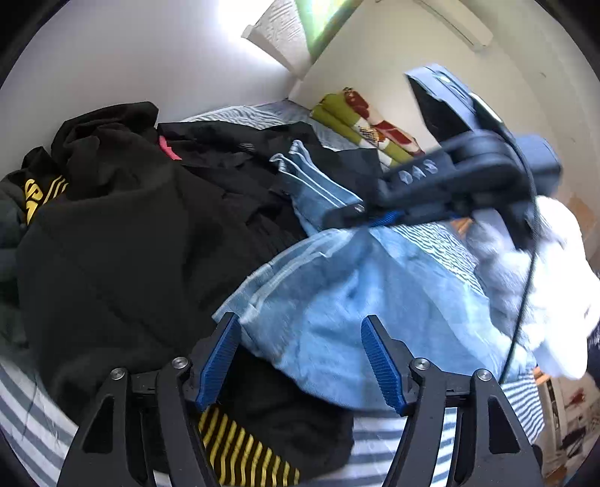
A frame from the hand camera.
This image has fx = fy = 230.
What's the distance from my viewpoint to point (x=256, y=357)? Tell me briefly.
Point (x=256, y=357) lies at roughly 12.8 cm from the camera.
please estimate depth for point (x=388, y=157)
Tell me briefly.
The z-distance from the camera to point (x=388, y=157) is 133.6 cm.
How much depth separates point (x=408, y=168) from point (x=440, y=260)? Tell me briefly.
Measured from the camera, point (x=440, y=260) sits behind point (x=408, y=168) by 39.6 cm.
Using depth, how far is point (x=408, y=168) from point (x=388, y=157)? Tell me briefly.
The segment joining point (x=408, y=168) and point (x=388, y=157) has a length of 142.6 cm.
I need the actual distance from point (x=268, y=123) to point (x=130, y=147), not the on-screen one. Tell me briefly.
The direct distance between point (x=268, y=123) and point (x=130, y=147) works out to 53.6 cm.
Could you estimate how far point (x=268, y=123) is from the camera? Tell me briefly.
From the lens, point (x=268, y=123) is about 59.1 cm away.
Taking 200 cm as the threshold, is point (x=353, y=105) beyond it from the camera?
no
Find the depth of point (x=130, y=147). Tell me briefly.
The estimated depth of point (x=130, y=147) from the camera is 14.3 cm.
